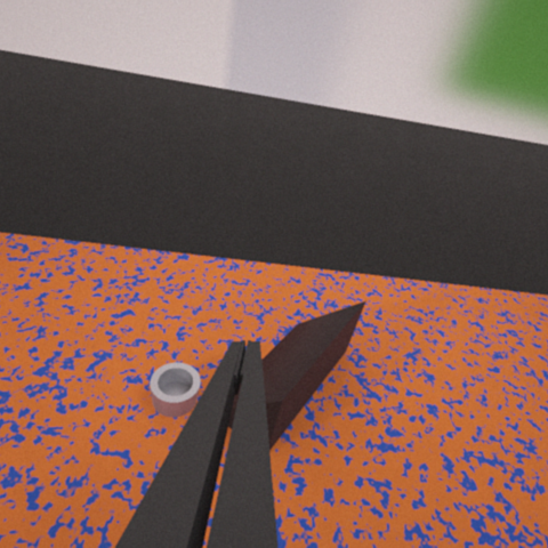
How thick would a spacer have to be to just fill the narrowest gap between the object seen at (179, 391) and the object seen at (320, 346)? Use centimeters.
1.0

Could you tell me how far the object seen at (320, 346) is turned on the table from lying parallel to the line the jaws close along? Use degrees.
57

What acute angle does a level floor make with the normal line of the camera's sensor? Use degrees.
36

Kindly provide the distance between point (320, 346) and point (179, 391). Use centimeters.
9.5

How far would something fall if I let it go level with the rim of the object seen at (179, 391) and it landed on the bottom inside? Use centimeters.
1.3

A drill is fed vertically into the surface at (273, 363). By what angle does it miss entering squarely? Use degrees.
50

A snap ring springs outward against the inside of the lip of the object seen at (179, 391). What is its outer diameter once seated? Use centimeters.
2.1

